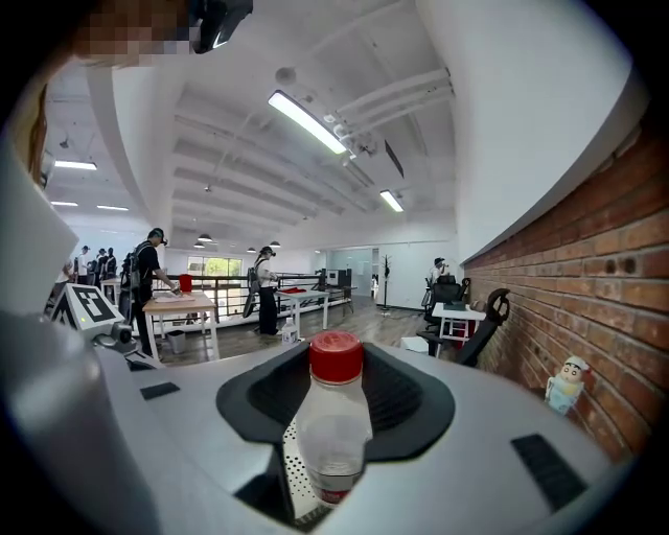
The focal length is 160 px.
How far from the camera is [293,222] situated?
5929mm

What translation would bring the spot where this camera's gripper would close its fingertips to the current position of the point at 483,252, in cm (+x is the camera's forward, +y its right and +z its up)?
(123.8, 160.6, 20.2)

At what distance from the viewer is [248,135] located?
2068 millimetres

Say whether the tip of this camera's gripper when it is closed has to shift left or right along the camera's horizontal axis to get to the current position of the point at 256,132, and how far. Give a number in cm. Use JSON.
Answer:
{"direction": "left", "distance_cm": 135.6}

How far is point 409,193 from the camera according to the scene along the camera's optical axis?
3625mm

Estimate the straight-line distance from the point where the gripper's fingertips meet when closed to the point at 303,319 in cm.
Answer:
397.7

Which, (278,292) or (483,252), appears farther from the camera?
(278,292)

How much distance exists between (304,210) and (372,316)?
4308 mm

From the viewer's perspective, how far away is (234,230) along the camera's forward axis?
539.0 centimetres

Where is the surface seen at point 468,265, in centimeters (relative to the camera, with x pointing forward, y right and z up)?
(270.8, 274.3, 0.2)

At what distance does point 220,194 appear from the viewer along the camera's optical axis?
4.198 m

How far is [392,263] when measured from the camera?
4.988 m

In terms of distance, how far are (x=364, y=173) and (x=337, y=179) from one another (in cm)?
160.1

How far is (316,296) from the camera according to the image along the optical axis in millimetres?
2865

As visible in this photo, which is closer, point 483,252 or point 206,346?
point 483,252

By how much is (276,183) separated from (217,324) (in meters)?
3.683

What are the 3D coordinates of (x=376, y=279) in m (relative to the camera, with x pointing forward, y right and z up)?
(5.440, 1.425, -0.476)

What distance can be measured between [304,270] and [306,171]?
3.266 meters

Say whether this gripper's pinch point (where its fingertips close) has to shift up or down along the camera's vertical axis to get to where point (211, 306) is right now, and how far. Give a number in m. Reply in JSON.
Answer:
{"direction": "down", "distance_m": 0.414}

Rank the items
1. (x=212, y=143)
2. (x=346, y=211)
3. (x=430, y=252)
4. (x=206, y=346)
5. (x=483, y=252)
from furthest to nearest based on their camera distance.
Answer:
(x=346, y=211), (x=430, y=252), (x=212, y=143), (x=206, y=346), (x=483, y=252)

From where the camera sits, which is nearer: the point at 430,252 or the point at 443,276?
the point at 443,276

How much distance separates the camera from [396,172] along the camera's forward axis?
2.296m

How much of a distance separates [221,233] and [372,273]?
5.903 m

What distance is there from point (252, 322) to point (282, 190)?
381.6 centimetres

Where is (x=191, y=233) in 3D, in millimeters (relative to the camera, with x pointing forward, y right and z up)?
(4799, -5619, 1265)

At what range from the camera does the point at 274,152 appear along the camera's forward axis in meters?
2.613

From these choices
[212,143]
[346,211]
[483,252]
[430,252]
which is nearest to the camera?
[483,252]
